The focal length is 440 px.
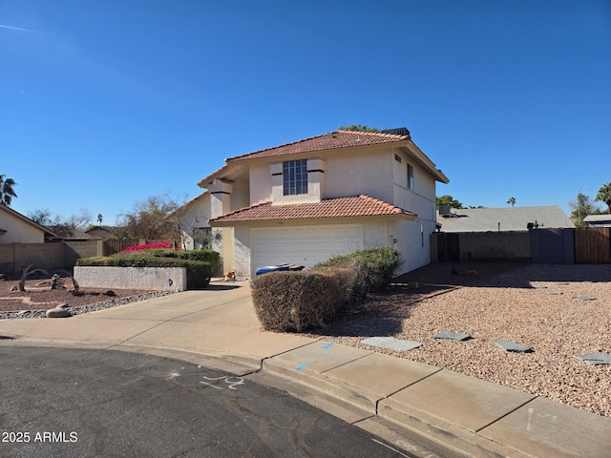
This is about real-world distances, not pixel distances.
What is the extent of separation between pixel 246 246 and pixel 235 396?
13.7 meters

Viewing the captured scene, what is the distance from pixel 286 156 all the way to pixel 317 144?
152cm

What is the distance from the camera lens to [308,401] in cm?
539

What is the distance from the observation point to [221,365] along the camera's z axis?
6.97 m

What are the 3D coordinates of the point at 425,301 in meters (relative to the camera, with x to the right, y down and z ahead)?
(3.18, 1.94, 11.63)

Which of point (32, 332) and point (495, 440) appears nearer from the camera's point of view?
point (495, 440)

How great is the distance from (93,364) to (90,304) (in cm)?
676

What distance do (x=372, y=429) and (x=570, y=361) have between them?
11.7 feet

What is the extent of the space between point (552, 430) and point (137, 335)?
7744 millimetres

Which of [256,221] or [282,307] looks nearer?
[282,307]

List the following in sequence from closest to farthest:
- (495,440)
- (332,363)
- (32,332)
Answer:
(495,440) → (332,363) → (32,332)

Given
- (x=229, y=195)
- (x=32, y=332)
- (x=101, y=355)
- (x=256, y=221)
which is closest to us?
(x=101, y=355)

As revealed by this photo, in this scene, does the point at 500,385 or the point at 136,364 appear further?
the point at 136,364

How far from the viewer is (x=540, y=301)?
1162cm

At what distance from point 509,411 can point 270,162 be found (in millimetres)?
16224

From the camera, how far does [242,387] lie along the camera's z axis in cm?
588

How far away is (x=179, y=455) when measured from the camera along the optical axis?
4.00 meters

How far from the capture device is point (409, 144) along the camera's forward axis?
1723cm

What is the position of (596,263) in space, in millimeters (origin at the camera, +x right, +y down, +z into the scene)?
(14802, 1774, 22312)

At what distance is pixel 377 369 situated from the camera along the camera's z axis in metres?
6.23

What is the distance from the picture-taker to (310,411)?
5.05 metres

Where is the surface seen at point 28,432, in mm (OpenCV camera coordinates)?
(-2853, 2097, 4508)

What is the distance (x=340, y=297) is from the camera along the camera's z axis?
9.92m
